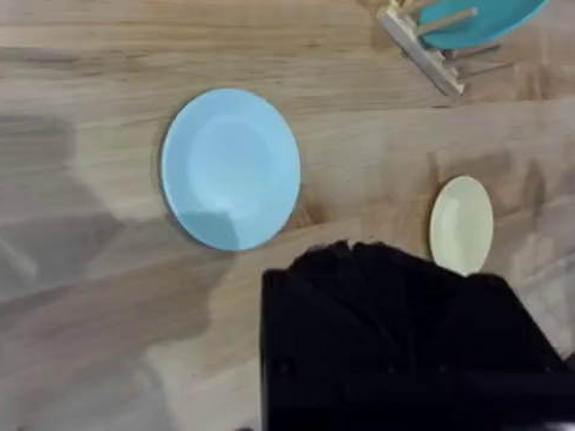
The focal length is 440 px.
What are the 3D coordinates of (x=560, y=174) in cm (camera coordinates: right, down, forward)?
(37.5, -5.7, 63.9)

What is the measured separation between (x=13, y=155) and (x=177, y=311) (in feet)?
0.47

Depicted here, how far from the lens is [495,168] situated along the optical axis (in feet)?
1.76

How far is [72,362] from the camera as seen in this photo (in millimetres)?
255

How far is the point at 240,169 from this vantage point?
12.53 inches

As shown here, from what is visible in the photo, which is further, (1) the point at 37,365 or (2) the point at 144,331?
(2) the point at 144,331

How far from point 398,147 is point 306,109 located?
0.12 metres

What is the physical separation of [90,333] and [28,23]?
185mm

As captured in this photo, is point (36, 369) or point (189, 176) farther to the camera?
point (189, 176)

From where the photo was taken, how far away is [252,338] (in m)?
0.34

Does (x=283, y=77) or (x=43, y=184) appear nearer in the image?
(x=43, y=184)

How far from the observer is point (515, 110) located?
0.56 m

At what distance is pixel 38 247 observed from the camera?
0.793 ft

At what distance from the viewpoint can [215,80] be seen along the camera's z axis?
1.012 feet

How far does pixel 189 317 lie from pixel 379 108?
0.836 ft

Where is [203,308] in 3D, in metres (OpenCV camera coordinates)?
(-0.061, 0.067, 0.309)

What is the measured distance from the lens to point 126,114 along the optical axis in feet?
0.89
